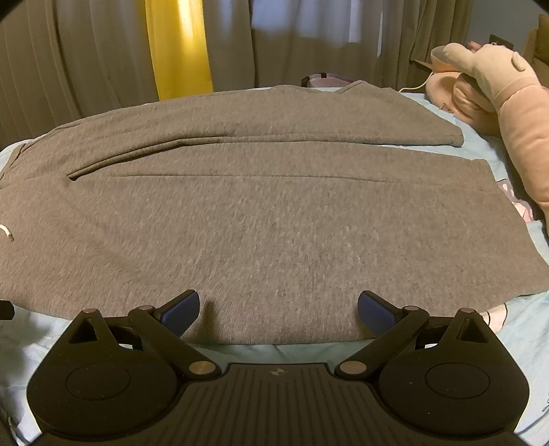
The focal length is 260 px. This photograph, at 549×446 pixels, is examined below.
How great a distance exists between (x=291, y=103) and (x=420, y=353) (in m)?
0.394

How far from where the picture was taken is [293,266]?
18.8cm

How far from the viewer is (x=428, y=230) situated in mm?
209

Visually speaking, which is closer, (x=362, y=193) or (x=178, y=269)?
(x=178, y=269)

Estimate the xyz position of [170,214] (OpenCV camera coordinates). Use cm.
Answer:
(-9.9, -1.8, 21.8)

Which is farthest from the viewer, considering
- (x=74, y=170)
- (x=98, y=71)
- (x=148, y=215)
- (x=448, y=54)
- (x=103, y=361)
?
(x=98, y=71)

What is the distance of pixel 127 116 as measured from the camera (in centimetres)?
35.3

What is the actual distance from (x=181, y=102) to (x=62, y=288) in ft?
1.162

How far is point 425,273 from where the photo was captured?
0.181 meters

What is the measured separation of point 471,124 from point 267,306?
0.511 meters

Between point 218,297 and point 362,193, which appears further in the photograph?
point 362,193

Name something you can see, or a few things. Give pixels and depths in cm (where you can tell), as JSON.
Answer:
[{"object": "yellow strip", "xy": [178, 48], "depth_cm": 78.9}, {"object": "pink plush toy", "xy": [498, 103]}]

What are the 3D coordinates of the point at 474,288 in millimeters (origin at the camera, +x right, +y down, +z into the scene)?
(166, 46, 167)

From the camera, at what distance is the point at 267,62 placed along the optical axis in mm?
937

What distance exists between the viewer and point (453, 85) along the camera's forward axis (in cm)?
38.4

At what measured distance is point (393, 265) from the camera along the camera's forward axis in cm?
18.7

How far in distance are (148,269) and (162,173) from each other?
0.400ft

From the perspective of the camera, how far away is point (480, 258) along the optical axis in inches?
7.29
